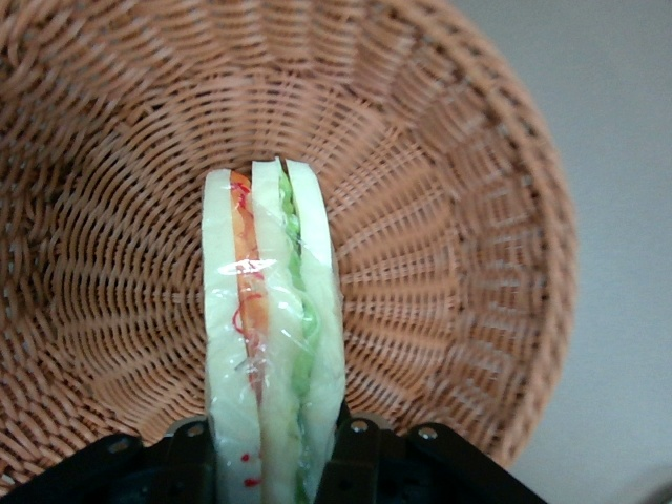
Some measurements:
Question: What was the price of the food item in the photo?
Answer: The photo cannot show its price.

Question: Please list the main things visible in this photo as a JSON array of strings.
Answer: ["wrapped sandwich", "woven wicker basket", "black gripper fingers", "grey surface"]

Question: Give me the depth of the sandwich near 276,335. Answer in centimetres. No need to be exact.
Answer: Estimated at 12 centimetres.

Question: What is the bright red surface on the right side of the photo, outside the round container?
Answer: The surface on the right side is plain grey, not bright red.

